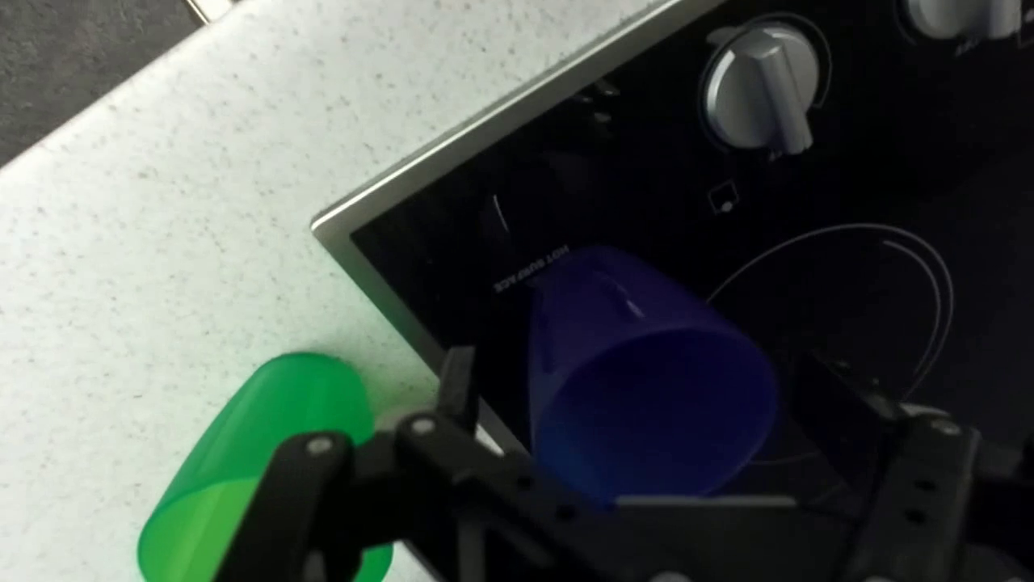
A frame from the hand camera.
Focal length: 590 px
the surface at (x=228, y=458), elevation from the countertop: 6.9 centimeters
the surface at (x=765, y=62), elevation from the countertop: 2.3 centimeters
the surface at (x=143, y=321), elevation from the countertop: 0.0 centimeters
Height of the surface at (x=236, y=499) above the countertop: 8.1 centimeters
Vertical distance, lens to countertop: 21.2 centimeters
